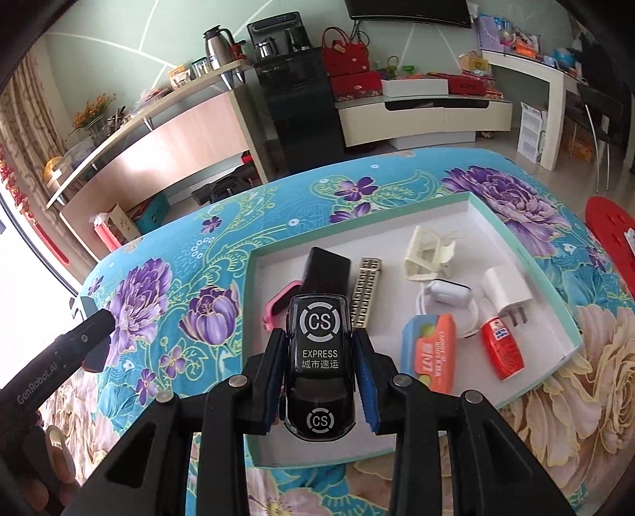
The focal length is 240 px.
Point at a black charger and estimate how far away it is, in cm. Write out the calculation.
Pixel: (326, 270)
Edges: (304, 270), (349, 274)
Span in the image = sqrt((349 - 304)^2 + (274 - 270)^2) = 45 px
True span ≈ 4.1 cm
Distance = focal length * true span / span in the image = 240 * 4.1 / 45 = 21.9 cm
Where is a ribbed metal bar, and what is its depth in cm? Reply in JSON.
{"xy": [365, 292], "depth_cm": 21.9}
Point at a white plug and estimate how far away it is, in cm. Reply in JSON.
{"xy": [506, 292], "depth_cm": 16.4}
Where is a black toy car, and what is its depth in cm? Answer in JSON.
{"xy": [320, 357], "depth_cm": 9.6}
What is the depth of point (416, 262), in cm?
21.0
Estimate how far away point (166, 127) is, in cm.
102.6
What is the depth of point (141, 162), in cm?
113.2
